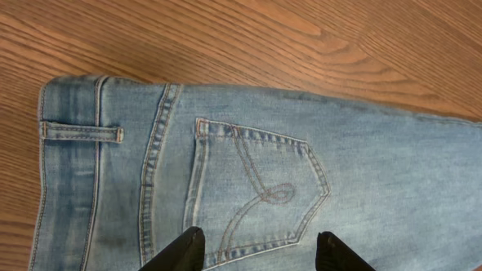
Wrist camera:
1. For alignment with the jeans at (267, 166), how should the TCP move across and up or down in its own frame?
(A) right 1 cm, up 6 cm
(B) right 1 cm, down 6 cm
B
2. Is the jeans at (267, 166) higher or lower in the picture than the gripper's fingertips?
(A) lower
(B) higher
B
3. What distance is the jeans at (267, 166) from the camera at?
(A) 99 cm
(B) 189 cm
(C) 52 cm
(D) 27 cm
D
